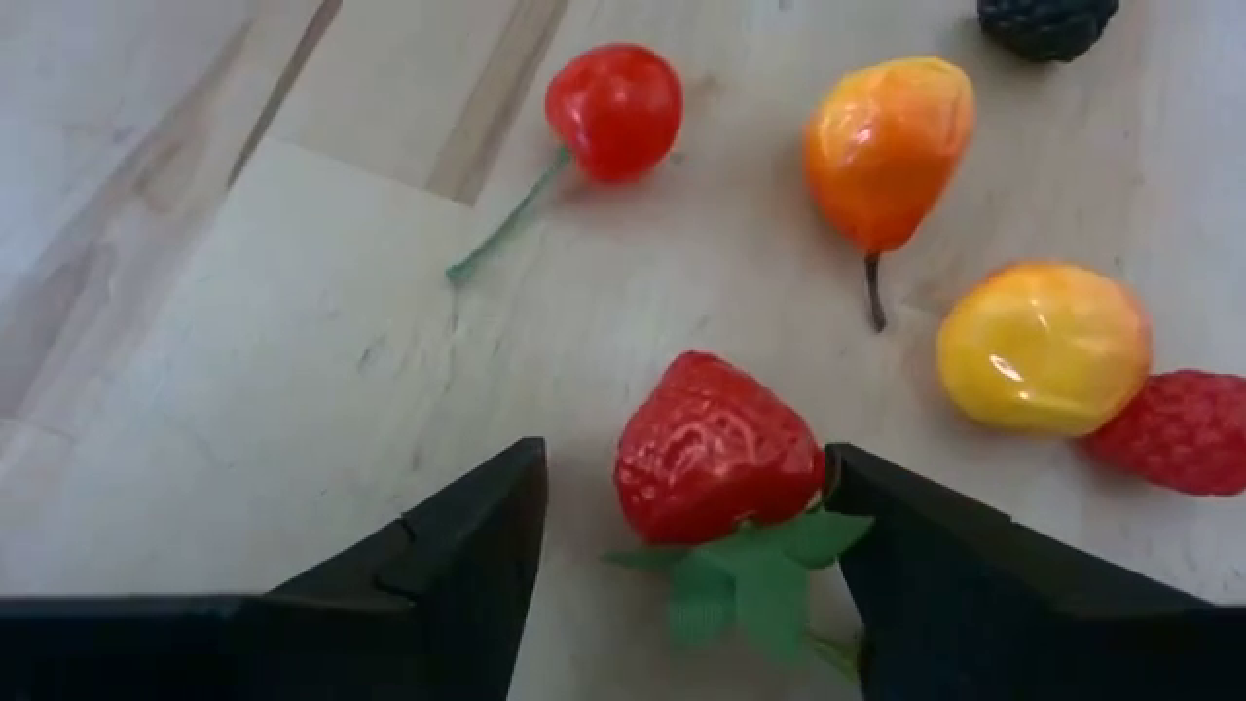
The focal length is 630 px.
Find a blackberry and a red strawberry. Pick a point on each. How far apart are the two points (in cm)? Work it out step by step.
Blackberry: at (1044, 30), depth ≈ 13.4 cm
Red strawberry: at (1174, 437), depth ≈ 10.9 cm
Gap in the image plane ≈ 8.5 cm
Depth gap = 13.4 - 10.9 = 2.5 cm
Distance = sqrt(gap in the image plane^2 + depth gap^2) = sqrt(8.5^2 + 2.5^2) = 8.9 cm
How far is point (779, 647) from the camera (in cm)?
8.2
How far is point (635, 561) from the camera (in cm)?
10.2
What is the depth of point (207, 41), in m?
0.124
